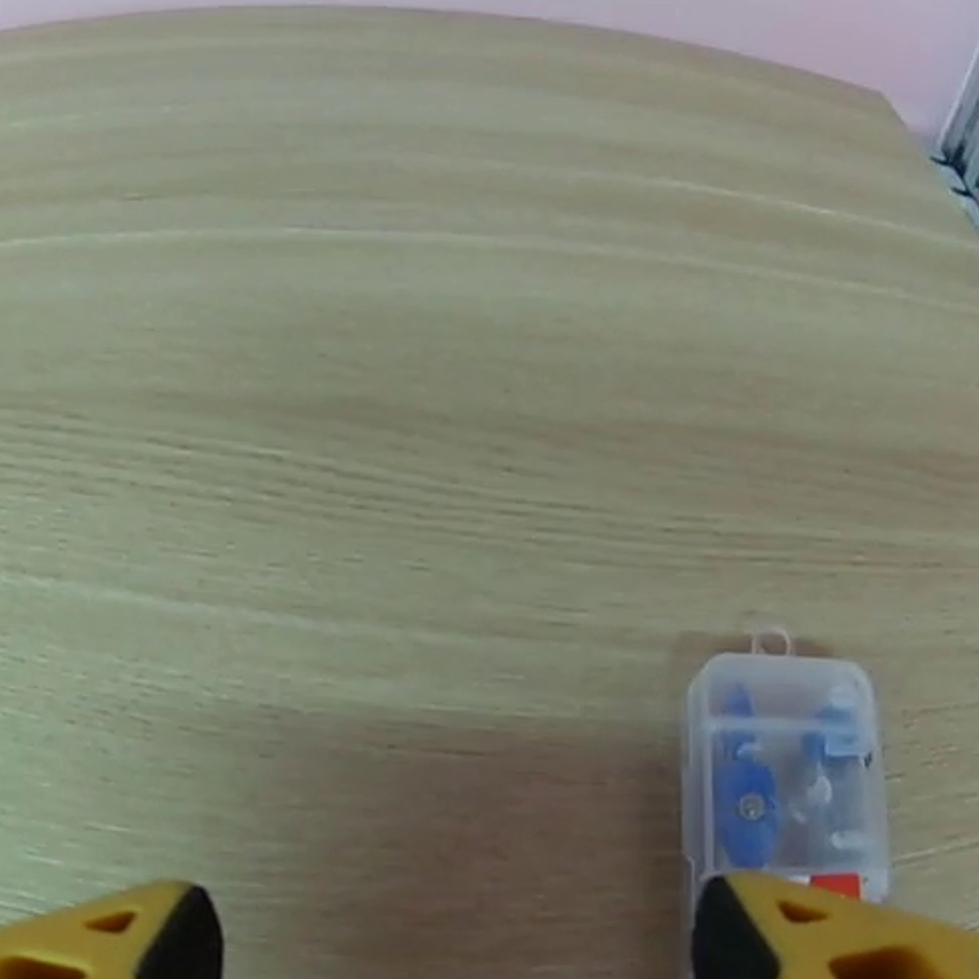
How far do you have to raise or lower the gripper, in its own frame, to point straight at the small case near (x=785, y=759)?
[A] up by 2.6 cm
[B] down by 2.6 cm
B
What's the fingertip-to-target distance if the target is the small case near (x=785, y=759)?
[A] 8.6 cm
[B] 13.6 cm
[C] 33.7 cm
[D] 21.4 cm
A
